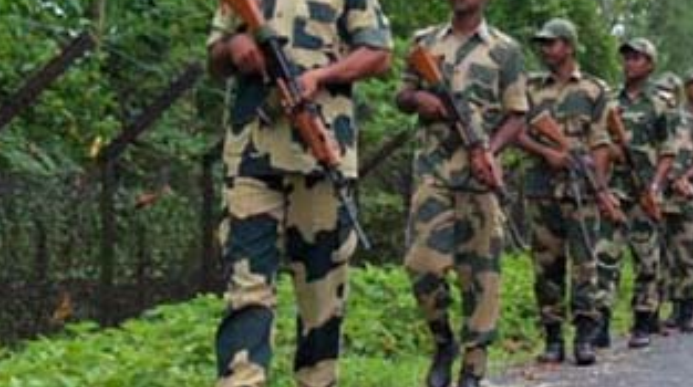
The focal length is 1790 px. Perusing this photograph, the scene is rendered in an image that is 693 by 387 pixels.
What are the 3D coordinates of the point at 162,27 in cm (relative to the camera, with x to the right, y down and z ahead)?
(-171, -155, 1677)

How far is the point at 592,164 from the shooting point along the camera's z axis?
1043 cm

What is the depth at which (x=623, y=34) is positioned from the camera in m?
41.6

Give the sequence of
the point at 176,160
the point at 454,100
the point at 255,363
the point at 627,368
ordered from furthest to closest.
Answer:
1. the point at 176,160
2. the point at 627,368
3. the point at 454,100
4. the point at 255,363

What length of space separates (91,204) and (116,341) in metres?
2.17

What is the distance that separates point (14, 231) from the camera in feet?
34.0

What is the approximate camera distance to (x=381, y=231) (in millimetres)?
17236

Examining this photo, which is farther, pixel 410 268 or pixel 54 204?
pixel 54 204

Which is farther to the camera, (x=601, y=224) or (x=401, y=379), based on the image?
(x=601, y=224)

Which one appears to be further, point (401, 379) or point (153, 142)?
point (153, 142)

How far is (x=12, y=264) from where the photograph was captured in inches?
407

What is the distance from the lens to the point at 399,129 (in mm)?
17411

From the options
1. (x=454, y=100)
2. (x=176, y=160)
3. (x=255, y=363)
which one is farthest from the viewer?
(x=176, y=160)

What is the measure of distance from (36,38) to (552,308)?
4804 mm

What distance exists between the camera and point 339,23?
6.29 metres

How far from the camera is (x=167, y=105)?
35.4 ft

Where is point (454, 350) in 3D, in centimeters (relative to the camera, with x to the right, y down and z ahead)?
(53, 77, 875)

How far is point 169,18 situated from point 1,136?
5.38 m

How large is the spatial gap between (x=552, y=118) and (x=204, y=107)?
610 centimetres

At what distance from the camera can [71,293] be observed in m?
11.3

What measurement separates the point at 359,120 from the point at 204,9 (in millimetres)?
1796

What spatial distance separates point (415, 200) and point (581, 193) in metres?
2.04

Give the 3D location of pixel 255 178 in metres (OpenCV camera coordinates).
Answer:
(-0.31, -0.05, 6.15)
